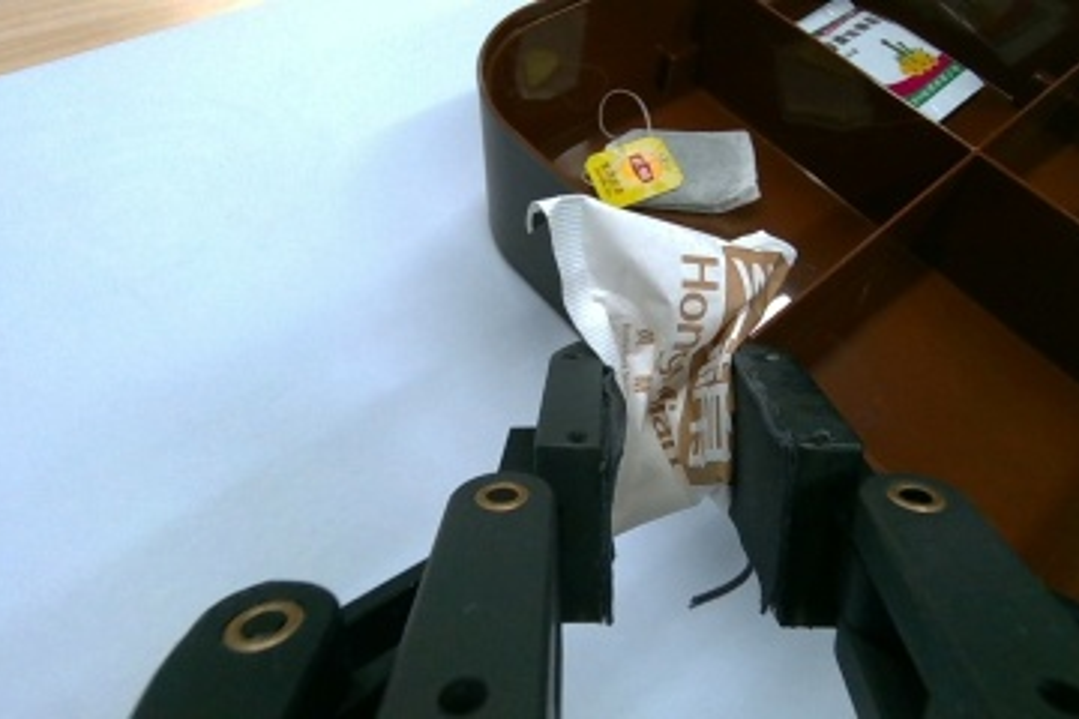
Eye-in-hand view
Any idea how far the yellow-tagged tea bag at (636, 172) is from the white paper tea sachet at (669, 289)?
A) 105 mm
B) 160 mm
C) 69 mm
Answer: B
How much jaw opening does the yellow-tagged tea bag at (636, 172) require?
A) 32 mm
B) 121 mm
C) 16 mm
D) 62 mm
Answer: A
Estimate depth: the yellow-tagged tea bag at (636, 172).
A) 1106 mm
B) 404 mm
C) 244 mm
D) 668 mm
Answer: C
